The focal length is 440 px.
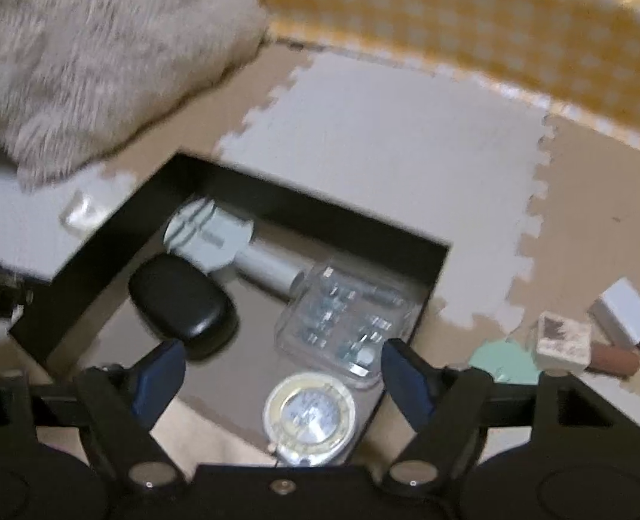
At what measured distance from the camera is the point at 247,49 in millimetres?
481

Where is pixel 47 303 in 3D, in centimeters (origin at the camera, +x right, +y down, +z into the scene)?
(-16.2, 2.8, 22.9)

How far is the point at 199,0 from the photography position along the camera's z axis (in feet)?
1.27

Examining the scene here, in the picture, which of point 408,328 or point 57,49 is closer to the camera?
point 408,328

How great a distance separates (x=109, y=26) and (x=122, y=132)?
0.11 meters

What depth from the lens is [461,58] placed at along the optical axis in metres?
0.45

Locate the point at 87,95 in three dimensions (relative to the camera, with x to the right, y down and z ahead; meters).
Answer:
(-0.211, -0.149, 0.346)

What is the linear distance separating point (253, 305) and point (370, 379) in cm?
9.3

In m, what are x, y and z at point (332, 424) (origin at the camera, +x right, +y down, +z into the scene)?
(0.008, 0.089, 0.228)

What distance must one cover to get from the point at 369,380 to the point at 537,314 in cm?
13.1

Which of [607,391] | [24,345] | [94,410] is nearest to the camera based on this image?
[94,410]

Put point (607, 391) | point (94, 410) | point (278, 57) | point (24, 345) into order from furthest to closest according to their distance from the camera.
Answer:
point (278, 57) > point (607, 391) > point (24, 345) > point (94, 410)

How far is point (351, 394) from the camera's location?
0.24 meters

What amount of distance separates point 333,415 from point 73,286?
175 mm

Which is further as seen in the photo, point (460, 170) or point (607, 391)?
point (460, 170)

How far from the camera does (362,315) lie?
0.936 ft

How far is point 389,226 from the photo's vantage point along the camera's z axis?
9.95 inches

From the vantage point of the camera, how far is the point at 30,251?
0.33m

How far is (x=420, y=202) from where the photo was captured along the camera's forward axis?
1.157 ft

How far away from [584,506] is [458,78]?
0.50 m

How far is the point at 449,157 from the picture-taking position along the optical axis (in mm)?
386

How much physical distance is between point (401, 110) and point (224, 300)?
0.28 m

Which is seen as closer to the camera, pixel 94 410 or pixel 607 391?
pixel 94 410
